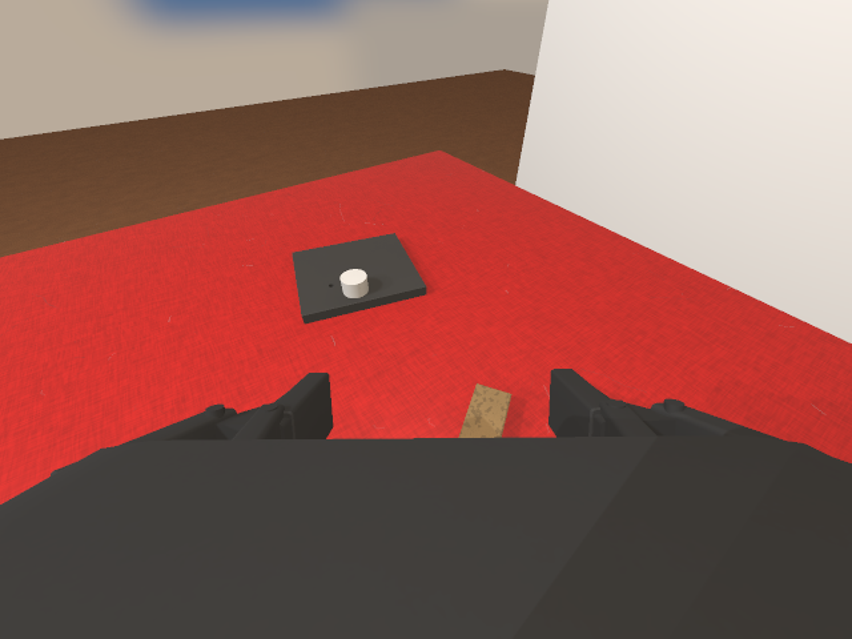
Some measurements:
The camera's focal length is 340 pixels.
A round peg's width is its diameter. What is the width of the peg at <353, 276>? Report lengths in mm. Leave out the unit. 22
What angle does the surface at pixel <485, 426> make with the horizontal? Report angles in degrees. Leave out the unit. 0
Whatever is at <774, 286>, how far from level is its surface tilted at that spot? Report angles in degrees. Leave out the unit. 90
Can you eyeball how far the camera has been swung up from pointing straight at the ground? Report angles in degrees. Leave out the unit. 46
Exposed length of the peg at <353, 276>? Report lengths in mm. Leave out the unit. 14
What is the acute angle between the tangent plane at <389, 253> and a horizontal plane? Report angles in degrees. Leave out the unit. 0
